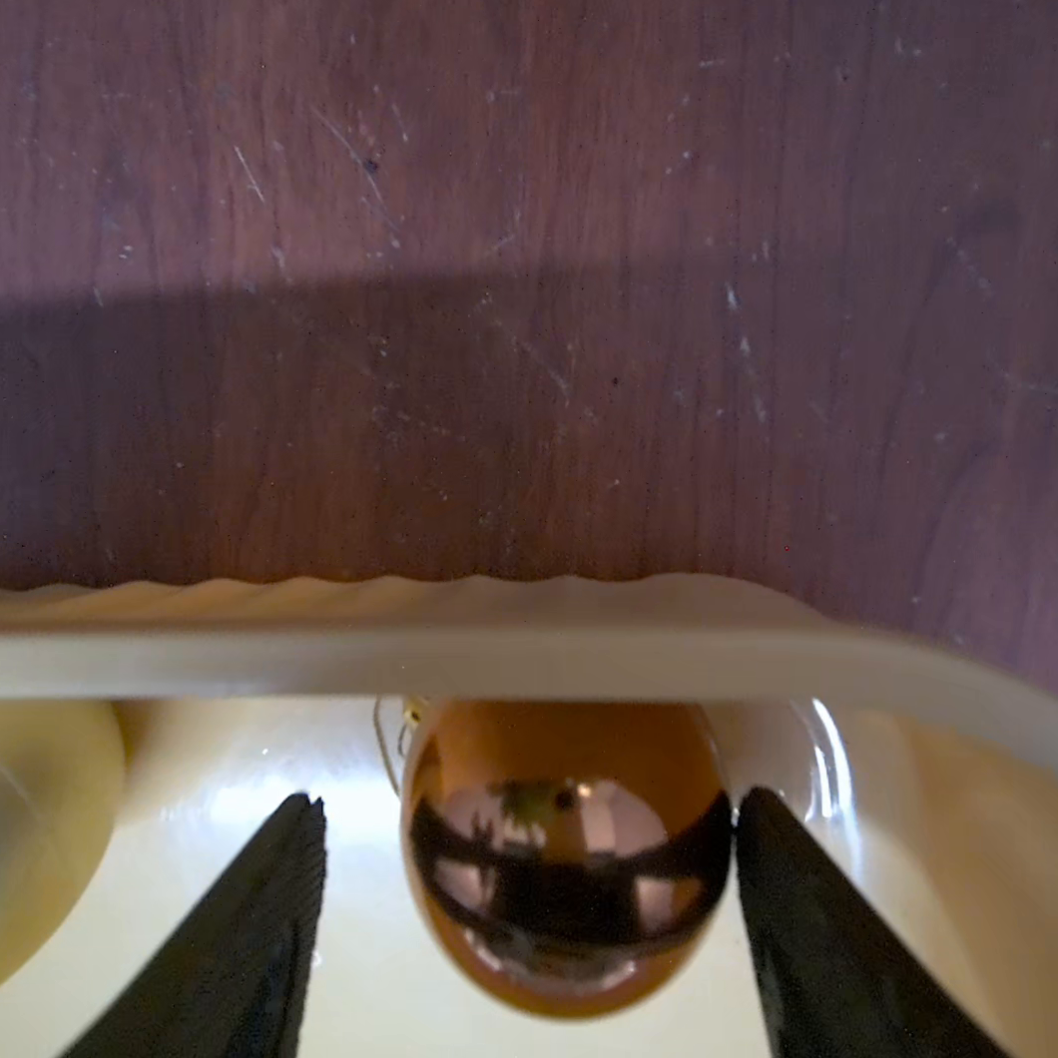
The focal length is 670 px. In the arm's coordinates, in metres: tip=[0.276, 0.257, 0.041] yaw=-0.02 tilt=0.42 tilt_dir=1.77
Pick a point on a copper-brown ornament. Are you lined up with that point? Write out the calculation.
Copper-brown ornament: pixel (568, 857)
Spot straight below the gripper: (536, 833)
Gap right in the image: about 0.005 m
Gap up in the image: about 0.008 m (measured parallel to the ground, though from here the point appears below the landing spot)
Image right, in the arm's axes = (cos(yaw), sin(yaw)) = (cos(-0.02), sin(-0.02)) = (1.000, -0.020)
Image up, in the arm's axes = (-sin(yaw), cos(yaw)) = (0.020, 1.000)
Move = gap right * image right + gap up * image up = 0.005 * (1.000, -0.020) + 0.008 * (0.020, 1.000) = (0.005, 0.008) m
New position = tip + move = (0.276, 0.257) + (0.005, 0.008) = (0.281, 0.265) m
Distance to move = sqrt(0.005^2 + 0.008^2) = 0.009 m
Lined up (within 0.02 m)? 0.009 < 0.02, so yes
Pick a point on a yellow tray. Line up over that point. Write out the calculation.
Yellow tray: pixel (333, 668)
Spot straight below the gripper: (536, 833)
Gap right in the image: about -0.016 m
Gap up in the image: about 0.034 m
Image right, in the arm's axes = (cos(yaw), sin(yaw)) = (cos(-0.02), sin(-0.02)) = (1.000, -0.020)
Image up, in the arm's axes = (-sin(yaw), cos(yaw)) = (0.020, 1.000)
Move = gap right * image right + gap up * image up = -0.016 * (1.000, -0.020) + 0.034 * (0.020, 1.000) = (-0.015, 0.034) m
New position = tip + move = (0.276, 0.257) + (-0.015, 0.034) = (0.261, 0.291) m
Distance to move = sqrt((-0.015)^2 + 0.034^2) = 0.037 m
Lined up already (within 0.02 m)? 0.037 >= 0.02, so no
